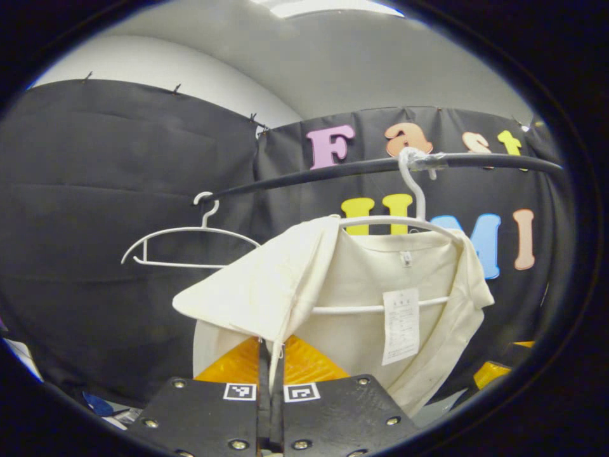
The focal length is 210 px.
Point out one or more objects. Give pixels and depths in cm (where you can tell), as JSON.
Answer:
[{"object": "cream shirt", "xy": [358, 291], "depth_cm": 19.5}, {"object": "white hanger", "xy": [403, 219]}, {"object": "black rail", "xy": [321, 172], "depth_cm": 28.5}]

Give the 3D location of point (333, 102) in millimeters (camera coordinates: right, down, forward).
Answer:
(436, -1749, 2039)

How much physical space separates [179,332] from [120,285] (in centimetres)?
34.1

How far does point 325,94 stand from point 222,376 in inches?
104.05

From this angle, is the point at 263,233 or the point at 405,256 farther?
the point at 263,233

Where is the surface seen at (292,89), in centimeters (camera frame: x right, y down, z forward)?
(-4.4, -181.7, 182.8)

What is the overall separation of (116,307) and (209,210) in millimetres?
556

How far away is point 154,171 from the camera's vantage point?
63.9cm

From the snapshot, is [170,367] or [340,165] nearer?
[340,165]

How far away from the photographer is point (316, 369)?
90 millimetres

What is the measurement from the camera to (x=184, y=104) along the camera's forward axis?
76.5 centimetres

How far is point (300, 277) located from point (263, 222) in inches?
38.24

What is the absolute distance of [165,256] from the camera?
648 mm

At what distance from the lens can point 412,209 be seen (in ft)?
2.685

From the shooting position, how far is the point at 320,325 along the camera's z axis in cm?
17.4

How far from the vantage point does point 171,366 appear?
537 millimetres

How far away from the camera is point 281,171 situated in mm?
1139

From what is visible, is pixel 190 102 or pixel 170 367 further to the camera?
pixel 190 102
